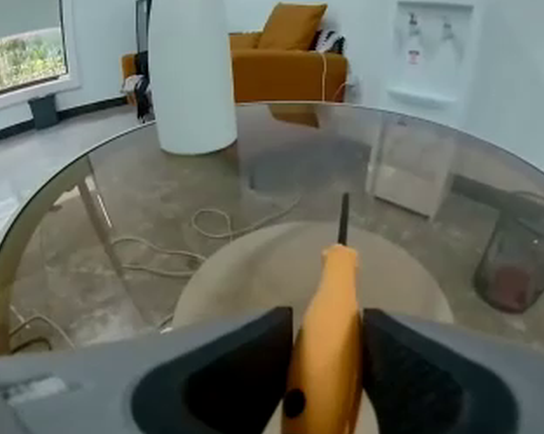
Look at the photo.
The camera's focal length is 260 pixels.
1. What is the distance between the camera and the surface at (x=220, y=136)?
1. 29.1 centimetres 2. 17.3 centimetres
1
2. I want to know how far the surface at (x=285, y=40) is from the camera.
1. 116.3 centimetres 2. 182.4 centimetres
1
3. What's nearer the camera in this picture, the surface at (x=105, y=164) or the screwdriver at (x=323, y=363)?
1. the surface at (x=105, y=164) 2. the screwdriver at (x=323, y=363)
2
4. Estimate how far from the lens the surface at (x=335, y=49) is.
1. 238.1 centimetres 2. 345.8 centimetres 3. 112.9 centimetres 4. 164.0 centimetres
3
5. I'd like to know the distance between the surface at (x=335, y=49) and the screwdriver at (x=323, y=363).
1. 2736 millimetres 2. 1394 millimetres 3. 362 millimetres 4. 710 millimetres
2
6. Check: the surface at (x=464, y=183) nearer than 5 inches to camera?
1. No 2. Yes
1
